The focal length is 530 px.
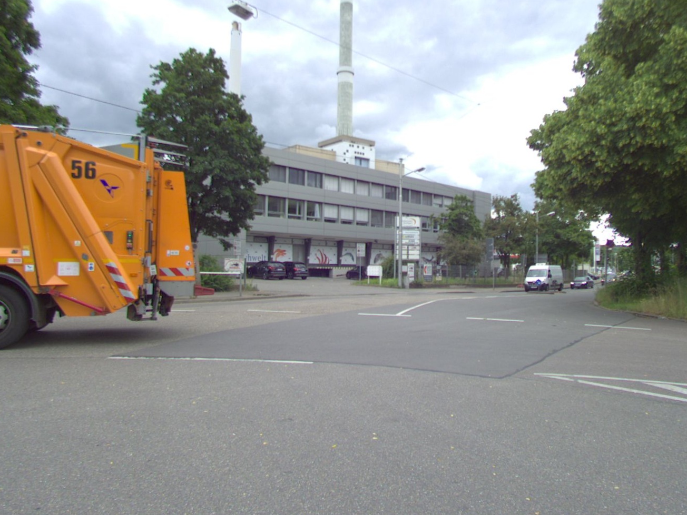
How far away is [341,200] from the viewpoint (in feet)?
191

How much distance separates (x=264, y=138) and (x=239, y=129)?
286 cm

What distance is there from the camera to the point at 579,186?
1783 cm

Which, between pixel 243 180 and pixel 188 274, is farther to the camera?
pixel 243 180

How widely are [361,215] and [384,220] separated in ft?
12.6

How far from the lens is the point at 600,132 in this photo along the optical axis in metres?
15.4

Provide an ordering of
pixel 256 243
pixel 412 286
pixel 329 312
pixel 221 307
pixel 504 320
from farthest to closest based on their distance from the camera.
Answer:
pixel 256 243
pixel 412 286
pixel 221 307
pixel 329 312
pixel 504 320

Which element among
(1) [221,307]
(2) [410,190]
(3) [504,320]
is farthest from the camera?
(2) [410,190]

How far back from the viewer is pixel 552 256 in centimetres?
7207

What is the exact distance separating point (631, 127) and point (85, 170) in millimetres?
14281

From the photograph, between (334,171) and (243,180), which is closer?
(243,180)

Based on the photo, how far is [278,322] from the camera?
12568 mm

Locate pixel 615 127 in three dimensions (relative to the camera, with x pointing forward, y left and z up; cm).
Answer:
(1525, -813, 378)

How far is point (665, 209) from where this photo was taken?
21.2 m

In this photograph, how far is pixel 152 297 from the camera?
28.7ft

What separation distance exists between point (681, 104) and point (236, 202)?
18.6 m

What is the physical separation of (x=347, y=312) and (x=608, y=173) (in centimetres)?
897

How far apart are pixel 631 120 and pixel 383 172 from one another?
48922 mm

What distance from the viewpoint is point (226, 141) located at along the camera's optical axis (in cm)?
2461

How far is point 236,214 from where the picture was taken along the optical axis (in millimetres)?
26406

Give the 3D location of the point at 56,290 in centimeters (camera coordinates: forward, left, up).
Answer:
(884, 468, -52)

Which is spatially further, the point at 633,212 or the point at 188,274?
the point at 633,212

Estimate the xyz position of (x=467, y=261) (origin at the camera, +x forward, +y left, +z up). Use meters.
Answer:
(47.41, -11.22, -0.31)
